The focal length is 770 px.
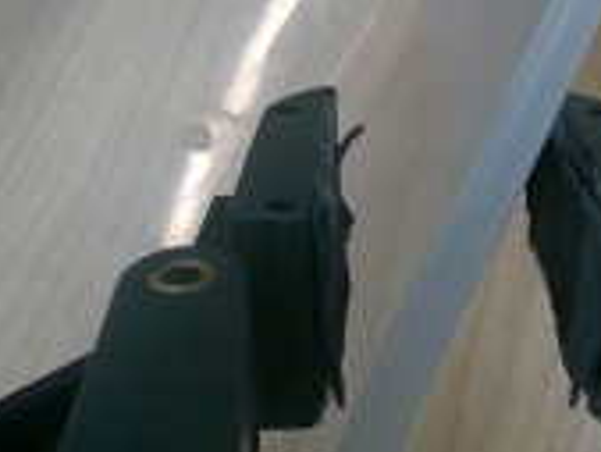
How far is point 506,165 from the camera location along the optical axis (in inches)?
3.18

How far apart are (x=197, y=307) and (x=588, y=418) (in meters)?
0.108

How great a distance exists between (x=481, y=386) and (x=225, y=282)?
0.316 feet

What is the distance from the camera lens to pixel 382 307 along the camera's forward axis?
16.5 cm

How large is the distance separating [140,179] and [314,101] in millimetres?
84

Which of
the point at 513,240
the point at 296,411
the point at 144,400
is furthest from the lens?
the point at 513,240

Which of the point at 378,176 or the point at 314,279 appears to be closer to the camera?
the point at 314,279

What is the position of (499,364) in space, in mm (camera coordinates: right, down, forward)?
(41, 28, 157)

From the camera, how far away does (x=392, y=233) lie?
168 mm

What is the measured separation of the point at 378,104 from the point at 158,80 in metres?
0.053

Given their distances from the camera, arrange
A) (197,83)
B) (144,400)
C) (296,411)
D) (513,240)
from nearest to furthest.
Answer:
(144,400) < (296,411) < (513,240) < (197,83)

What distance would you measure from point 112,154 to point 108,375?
0.126m

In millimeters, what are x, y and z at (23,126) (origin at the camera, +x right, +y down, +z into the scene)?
(-65, -24, 191)

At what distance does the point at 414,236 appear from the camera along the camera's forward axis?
167 millimetres

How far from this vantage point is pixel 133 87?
0.187 metres

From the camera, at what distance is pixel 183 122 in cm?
18.3

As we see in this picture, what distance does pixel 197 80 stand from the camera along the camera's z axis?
0.605 feet

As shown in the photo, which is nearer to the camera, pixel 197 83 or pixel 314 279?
pixel 314 279

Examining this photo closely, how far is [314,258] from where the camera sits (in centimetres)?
8.1

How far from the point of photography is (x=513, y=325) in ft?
0.520

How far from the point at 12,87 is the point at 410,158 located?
3.88 inches

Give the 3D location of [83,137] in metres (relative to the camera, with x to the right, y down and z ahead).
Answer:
(-0.050, -0.021, 0.187)
